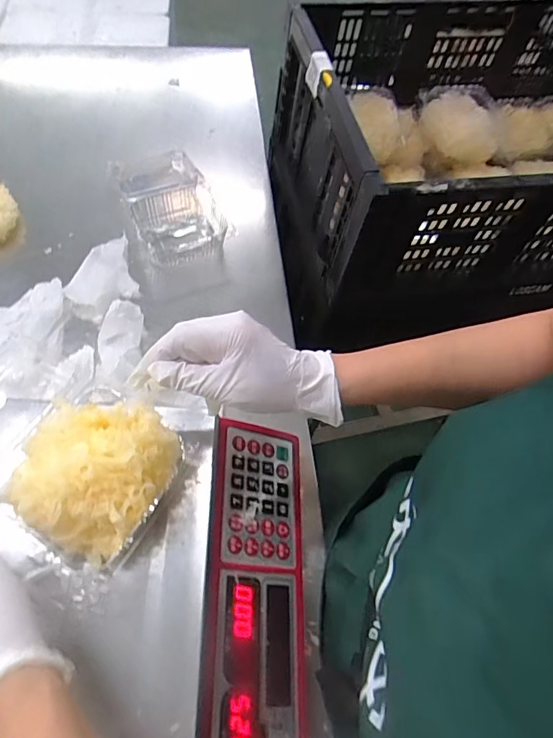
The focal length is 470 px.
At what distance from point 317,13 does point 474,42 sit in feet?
0.881

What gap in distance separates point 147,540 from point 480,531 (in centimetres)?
25.3

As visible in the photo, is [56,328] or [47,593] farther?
[56,328]

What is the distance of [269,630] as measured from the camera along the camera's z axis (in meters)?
0.417

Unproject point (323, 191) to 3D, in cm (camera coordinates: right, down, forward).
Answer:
(6.4, -24.6, 64.4)

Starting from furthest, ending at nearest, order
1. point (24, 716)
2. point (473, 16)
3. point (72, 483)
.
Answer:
1. point (473, 16)
2. point (72, 483)
3. point (24, 716)

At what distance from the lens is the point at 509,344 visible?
37.4 centimetres

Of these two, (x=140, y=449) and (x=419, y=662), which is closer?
(x=419, y=662)

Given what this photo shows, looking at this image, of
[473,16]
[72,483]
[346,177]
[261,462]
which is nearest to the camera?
[72,483]

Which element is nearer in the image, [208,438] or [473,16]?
[208,438]

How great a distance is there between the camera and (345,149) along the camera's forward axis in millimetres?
549

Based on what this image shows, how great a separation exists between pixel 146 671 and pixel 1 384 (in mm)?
351

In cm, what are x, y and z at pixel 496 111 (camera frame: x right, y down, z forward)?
(37.5, -44.4, 81.2)

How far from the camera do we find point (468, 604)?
211 mm

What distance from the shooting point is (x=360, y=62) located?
2.463 ft

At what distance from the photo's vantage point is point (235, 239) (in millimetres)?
677

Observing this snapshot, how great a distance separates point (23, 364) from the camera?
544mm

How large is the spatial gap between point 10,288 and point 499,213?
2.064 ft

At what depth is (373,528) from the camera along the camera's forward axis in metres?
0.402

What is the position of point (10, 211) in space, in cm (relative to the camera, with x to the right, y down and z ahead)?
(-38.9, -22.9, 64.6)

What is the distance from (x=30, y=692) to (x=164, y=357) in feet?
0.641

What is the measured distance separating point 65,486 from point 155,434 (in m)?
0.073

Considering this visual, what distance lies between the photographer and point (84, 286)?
1.991 ft
